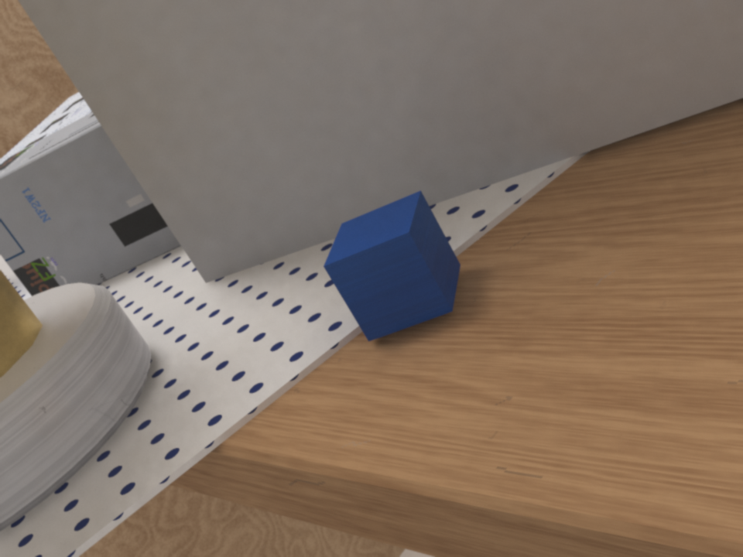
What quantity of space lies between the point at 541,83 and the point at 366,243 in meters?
0.093

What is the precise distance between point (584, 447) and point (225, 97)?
217 mm

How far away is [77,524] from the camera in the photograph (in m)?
0.287

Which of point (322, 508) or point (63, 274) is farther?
point (63, 274)

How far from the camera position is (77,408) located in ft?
1.041

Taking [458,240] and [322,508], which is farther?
[458,240]

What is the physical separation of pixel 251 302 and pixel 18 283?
29.0cm

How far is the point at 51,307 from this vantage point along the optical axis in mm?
372

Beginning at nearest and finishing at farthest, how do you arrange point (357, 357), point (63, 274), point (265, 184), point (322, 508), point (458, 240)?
point (322, 508), point (357, 357), point (458, 240), point (265, 184), point (63, 274)

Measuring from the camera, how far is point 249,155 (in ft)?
1.242

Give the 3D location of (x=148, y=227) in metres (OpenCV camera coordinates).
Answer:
(-0.113, -0.026, 0.488)

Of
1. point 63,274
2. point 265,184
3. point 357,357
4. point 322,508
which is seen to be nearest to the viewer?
point 322,508

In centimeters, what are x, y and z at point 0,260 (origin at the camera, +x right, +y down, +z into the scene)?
(-26.9, -1.3, 69.9)

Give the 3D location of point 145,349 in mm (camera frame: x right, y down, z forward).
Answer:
(-85, 27, 365)

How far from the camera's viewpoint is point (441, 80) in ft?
1.109

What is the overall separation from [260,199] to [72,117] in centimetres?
32.1

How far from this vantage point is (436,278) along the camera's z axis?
28.2 cm

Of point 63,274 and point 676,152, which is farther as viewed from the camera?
point 63,274

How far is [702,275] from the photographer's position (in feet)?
0.789

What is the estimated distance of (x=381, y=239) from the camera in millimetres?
280

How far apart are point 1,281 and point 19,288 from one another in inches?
10.28

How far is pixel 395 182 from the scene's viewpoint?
0.366 m
